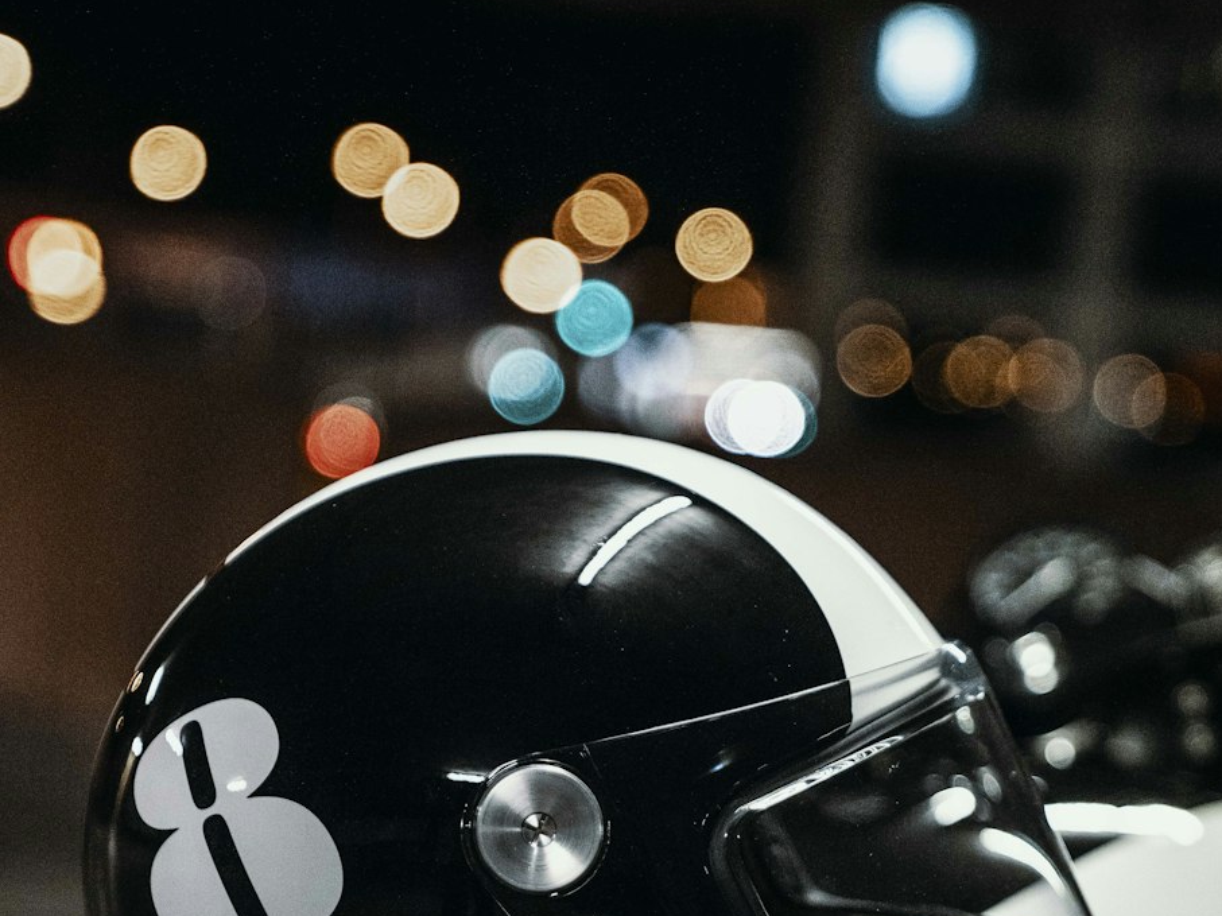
### Find the true width of the silver visor pivot screw at pixel 538,829. Report lengths in centimetres. Reply in plain English.
My estimate is 4.0 centimeters.

### What is the true 3D distance from the clear visor shield at pixel 907,853 to the number 8 decal at pixel 233,838? Report lengths in centimetres. Reply in plain English.
Straight line: 22.5 centimeters.

